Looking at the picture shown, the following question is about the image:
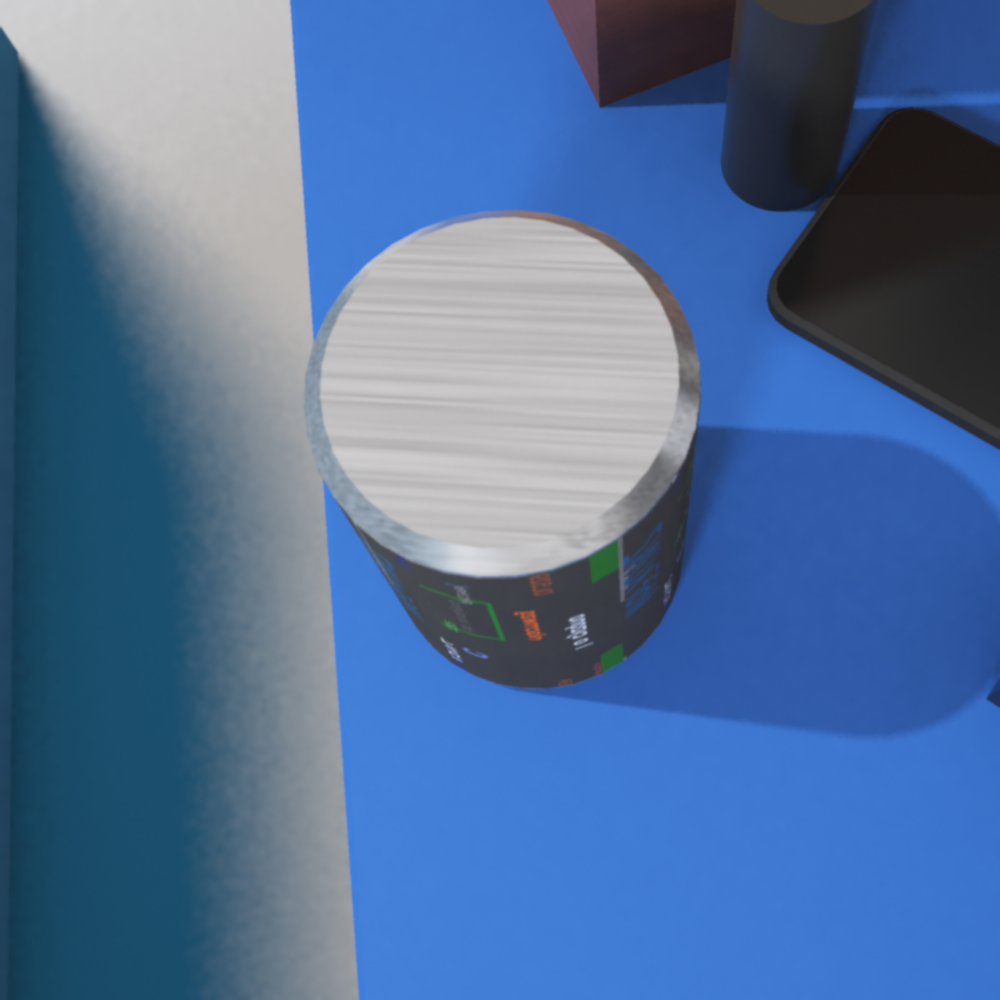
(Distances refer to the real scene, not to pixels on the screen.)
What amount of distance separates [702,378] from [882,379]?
4.6 centimetres

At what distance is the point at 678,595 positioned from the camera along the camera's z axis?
1.142 ft

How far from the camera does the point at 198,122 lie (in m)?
1.134

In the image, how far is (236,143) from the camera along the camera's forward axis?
3.689 feet

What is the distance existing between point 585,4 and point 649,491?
17.8cm

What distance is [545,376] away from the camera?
0.823ft

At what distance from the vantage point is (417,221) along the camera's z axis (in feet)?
1.281

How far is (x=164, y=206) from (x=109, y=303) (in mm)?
93

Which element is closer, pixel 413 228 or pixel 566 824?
pixel 566 824

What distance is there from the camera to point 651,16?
1.207 ft

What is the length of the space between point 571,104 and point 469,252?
0.510 ft

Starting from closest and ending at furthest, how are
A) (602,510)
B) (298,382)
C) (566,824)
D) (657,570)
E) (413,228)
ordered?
(602,510), (657,570), (566,824), (413,228), (298,382)

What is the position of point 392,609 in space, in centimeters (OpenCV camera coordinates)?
(-2.8, 2.8, 35.4)

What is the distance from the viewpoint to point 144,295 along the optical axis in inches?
42.75

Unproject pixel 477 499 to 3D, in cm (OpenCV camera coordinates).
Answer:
(-0.4, 0.0, 24.4)

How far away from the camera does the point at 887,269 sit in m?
0.363

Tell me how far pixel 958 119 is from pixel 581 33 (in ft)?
0.355

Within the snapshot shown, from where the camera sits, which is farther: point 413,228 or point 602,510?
point 413,228

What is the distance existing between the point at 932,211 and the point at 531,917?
0.210 m

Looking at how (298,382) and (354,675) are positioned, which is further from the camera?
(298,382)

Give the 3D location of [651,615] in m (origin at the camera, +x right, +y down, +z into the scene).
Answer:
(0.035, 0.027, 0.322)

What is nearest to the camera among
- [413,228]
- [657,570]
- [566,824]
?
[657,570]

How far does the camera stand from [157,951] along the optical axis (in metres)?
0.921
